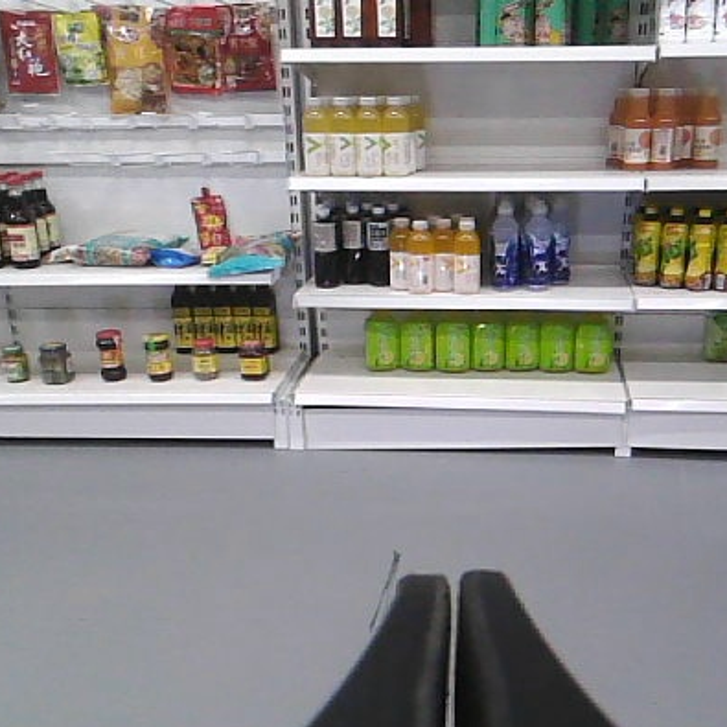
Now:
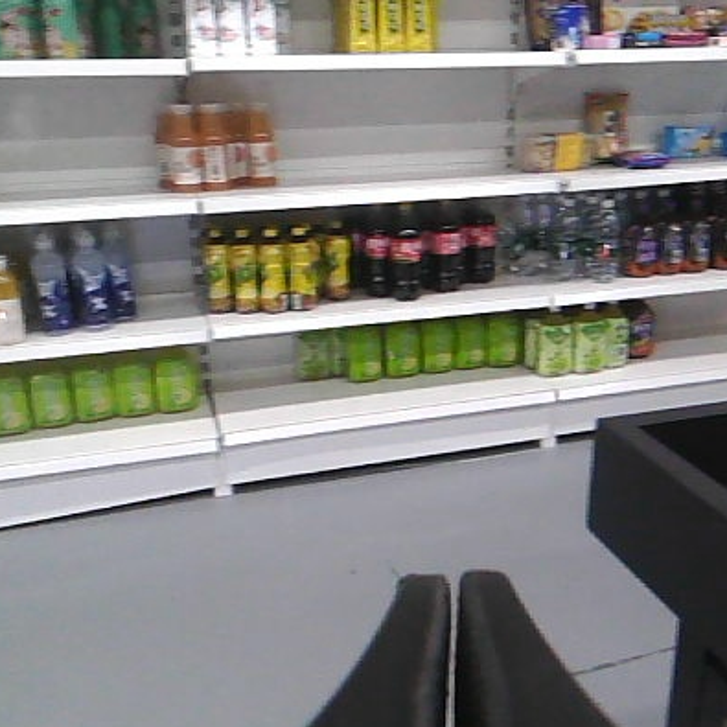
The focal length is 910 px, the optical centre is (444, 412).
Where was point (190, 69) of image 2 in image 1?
[658, 54]
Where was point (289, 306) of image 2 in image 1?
[712, 285]
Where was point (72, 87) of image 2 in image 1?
[548, 72]
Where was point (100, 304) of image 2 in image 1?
[542, 267]
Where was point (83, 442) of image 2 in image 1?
[510, 387]
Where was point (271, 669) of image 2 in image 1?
[659, 611]
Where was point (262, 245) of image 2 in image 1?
[695, 225]
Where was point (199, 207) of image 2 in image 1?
[644, 183]
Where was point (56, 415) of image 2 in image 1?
[490, 360]
